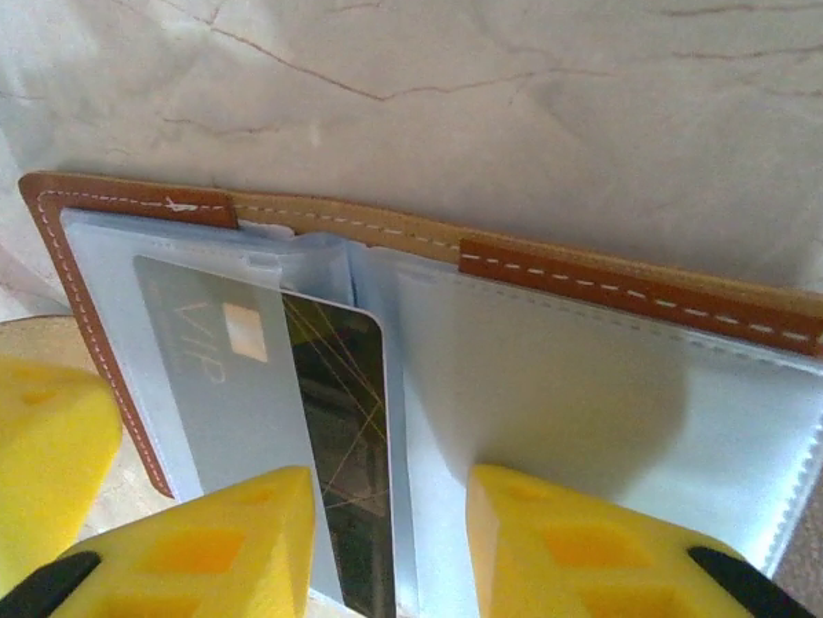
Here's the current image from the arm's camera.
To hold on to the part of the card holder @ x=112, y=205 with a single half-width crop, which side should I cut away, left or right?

right

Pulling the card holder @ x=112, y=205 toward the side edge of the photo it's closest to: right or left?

left

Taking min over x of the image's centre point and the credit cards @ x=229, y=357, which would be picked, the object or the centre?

the object

